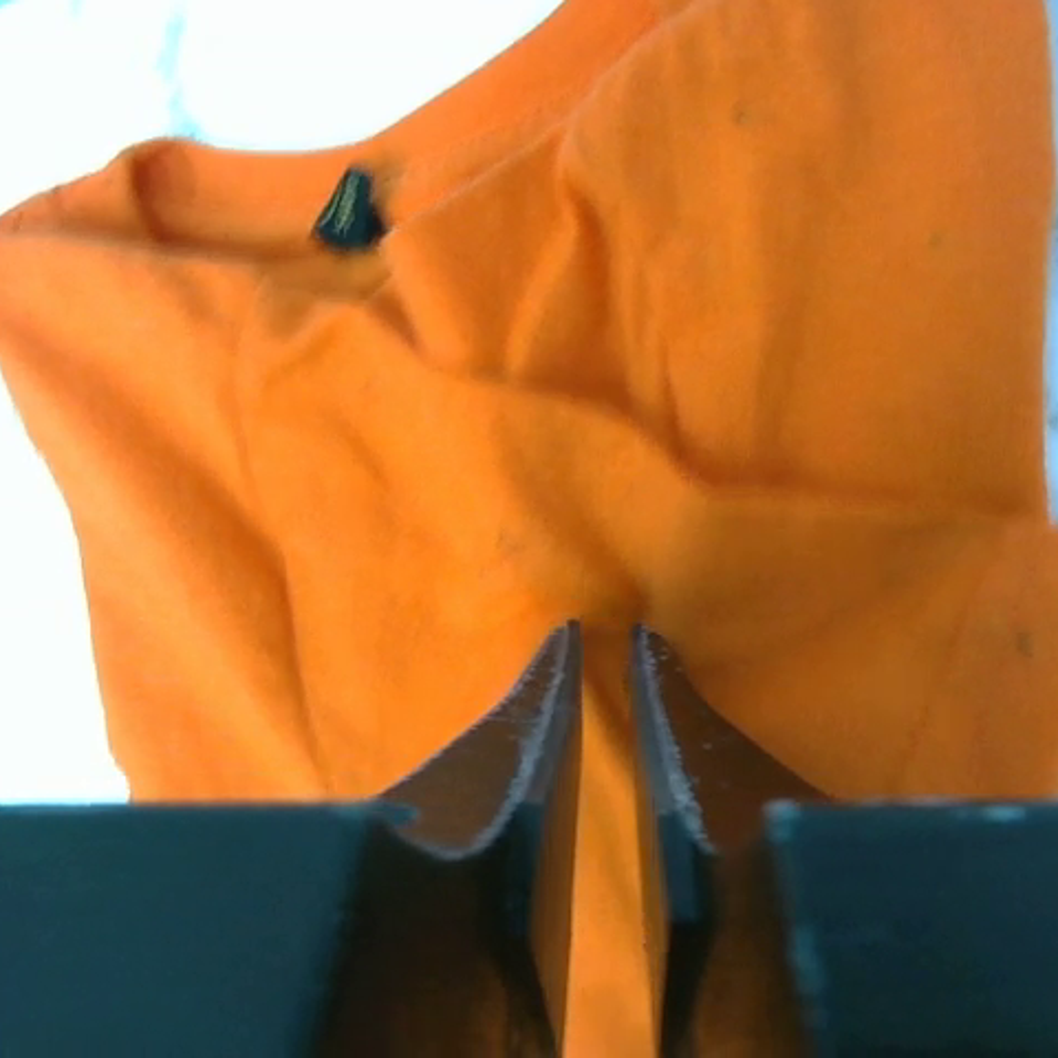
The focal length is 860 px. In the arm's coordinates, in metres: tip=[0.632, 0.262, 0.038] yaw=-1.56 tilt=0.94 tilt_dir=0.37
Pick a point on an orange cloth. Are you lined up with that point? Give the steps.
Orange cloth: pixel (679, 358)
Spot straight below the gripper: (604, 651)
Offset right in the image ≈ 0.016 m
Offset up in the image ≈ 0.049 m
Image right, in the arm's axes = (cos(yaw), sin(yaw)) = (cos(-1.56), sin(-1.56)) = (0.011, -1.000)
Image up, in the arm's axes = (-sin(yaw), cos(yaw)) = (1.000, 0.011)
Move = offset right * image right + offset up * image up = 0.016 * (0.011, -1.000) + 0.049 * (1.000, 0.011) = (0.049, -0.015) m
New position = tip + move = (0.632, 0.262) + (0.049, -0.015) = (0.681, 0.247) m
Length of the move = sqrt(0.049^2 + (-0.015)^2) = 0.051 m
Lined up (within 0.02 m)? 0.051 >= 0.02, so no
